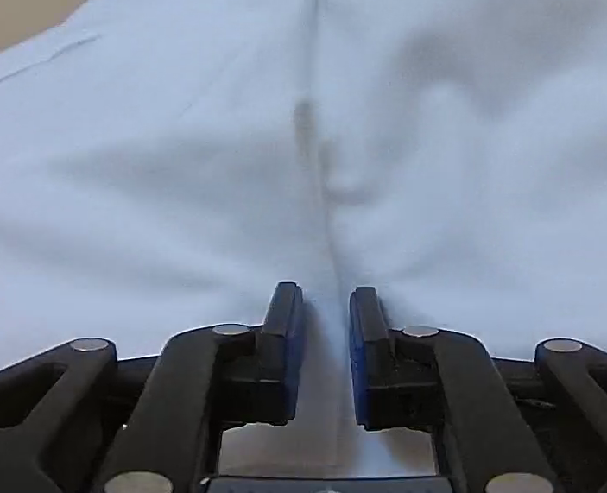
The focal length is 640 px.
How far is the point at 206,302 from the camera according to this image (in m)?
0.165

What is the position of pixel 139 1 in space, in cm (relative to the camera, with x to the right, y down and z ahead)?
(-7.1, -10.2, 25.5)

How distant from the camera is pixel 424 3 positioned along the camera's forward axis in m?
0.185

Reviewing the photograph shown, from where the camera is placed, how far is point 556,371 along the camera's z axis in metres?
0.087

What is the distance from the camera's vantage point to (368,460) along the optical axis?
0.466ft

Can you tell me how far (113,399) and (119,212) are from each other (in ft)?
0.335

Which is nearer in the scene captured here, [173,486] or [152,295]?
[173,486]

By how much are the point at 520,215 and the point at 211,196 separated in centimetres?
8.2

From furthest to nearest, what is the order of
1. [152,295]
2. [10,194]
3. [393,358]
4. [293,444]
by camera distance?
[10,194], [152,295], [293,444], [393,358]

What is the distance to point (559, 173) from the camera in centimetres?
16.6

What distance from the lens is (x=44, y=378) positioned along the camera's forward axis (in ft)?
0.291

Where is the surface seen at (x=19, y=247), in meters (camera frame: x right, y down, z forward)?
(-0.091, 0.003, 0.194)

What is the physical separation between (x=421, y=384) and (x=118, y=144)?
133 mm

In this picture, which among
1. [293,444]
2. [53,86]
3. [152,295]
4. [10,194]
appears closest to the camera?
[293,444]

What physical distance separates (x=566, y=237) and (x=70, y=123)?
0.604 feet

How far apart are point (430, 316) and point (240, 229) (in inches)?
2.14

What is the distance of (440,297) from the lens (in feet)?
0.503

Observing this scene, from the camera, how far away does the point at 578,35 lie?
18.4 centimetres

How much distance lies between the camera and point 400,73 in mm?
187

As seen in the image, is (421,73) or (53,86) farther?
(53,86)

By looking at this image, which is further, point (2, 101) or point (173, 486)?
point (2, 101)

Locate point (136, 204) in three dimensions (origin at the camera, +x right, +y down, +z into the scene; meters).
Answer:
(-0.048, -0.011, 0.183)

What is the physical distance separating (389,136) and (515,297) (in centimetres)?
6.2
